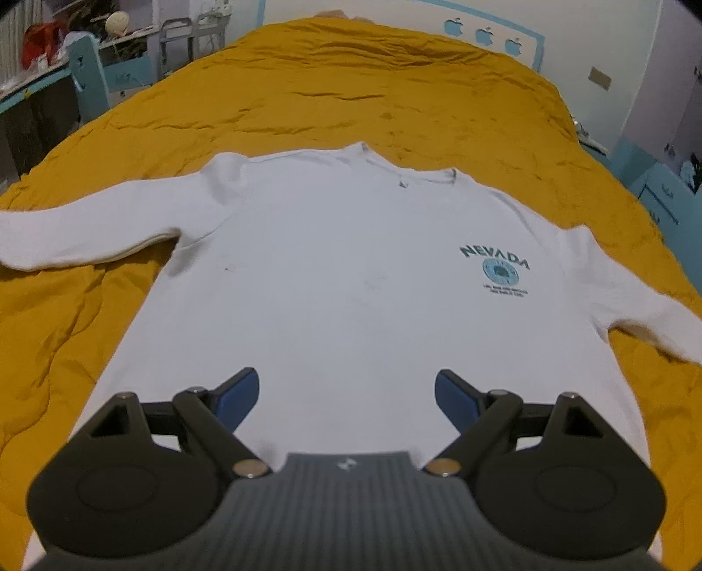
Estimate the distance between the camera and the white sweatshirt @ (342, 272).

approx. 33 centimeters

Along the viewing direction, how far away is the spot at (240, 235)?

approx. 35 centimeters

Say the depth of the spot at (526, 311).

approx. 33 centimeters

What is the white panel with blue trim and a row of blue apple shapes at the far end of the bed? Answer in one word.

Headboard

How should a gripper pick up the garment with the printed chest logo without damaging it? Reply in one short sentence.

Pinch a fold of the fabric gently and lift slowly so it doesn't stretch or snag.

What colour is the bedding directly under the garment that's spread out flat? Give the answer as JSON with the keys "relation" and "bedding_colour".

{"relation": "under", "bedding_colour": "mustard yellow"}

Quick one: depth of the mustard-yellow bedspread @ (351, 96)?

approx. 85 centimeters

